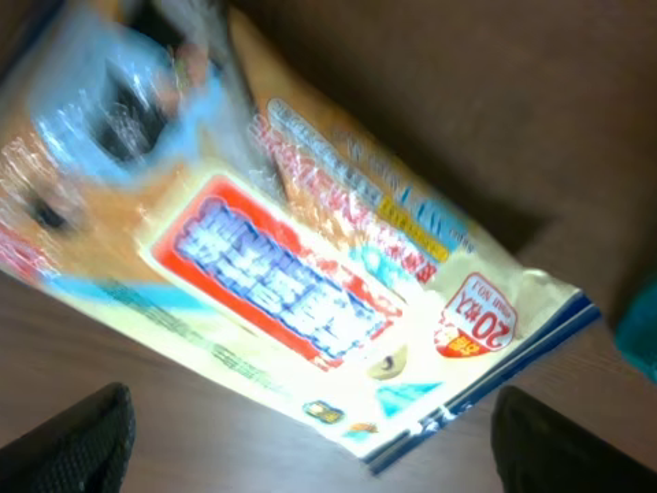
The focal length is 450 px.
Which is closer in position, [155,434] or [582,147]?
[582,147]

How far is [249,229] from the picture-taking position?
0.141 m

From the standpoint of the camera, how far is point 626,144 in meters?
0.198

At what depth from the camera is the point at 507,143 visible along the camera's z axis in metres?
0.188

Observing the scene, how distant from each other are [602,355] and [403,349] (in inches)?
5.63

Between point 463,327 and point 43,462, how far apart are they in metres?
0.143

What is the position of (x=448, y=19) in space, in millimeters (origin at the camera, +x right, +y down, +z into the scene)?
(44, -84, 165)

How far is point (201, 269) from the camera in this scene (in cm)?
14.5

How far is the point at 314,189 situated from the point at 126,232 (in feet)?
0.199

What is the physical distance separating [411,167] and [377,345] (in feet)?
0.241

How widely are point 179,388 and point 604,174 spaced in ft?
0.715

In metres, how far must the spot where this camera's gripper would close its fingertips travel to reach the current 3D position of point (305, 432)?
0.151

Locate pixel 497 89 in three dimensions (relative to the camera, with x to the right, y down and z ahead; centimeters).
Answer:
(6.7, -6.2, 17.8)

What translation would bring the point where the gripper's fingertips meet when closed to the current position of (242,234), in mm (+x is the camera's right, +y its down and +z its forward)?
(-23, -38, 47)

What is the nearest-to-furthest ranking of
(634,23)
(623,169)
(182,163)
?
(182,163) < (634,23) < (623,169)

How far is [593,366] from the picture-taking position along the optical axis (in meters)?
0.248

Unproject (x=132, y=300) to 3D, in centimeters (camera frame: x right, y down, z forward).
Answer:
(-6.7, 1.9, 15.0)

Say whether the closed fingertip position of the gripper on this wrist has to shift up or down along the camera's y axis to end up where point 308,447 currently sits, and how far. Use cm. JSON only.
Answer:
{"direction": "down", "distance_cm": 7.3}

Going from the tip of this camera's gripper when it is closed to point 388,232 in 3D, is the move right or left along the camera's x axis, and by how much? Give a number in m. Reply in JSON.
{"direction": "right", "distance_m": 0.024}

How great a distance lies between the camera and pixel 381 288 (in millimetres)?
157

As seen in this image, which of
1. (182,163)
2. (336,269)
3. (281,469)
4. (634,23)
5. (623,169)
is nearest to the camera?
(182,163)

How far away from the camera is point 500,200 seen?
198 millimetres

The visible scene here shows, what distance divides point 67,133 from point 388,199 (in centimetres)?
9.9

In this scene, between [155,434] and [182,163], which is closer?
[182,163]

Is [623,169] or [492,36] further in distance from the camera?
[623,169]

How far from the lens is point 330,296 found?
15.5cm

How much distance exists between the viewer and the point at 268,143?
0.433ft
